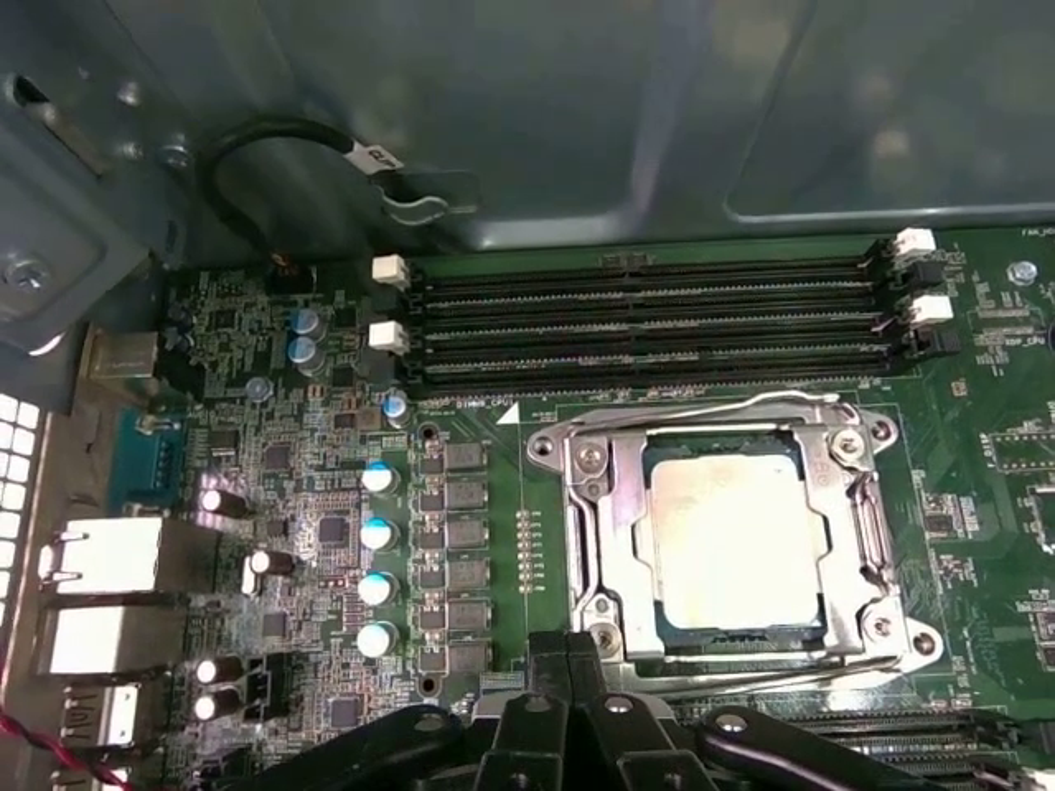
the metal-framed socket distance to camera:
17 cm
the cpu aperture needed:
4 cm
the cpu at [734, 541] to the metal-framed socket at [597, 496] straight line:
4 cm
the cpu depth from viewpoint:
17 cm
